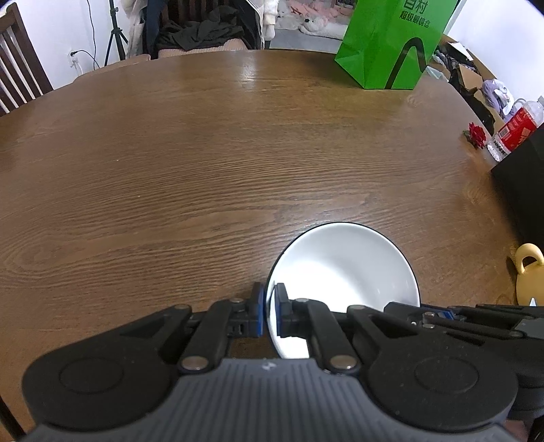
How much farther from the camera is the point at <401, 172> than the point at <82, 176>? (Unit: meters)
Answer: 0.079
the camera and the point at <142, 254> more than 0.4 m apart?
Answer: No.
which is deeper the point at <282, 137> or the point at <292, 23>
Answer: point at <292, 23>
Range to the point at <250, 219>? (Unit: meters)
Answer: 0.261
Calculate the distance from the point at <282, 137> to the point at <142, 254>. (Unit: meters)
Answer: 0.219
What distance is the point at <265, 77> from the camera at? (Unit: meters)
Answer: 0.370
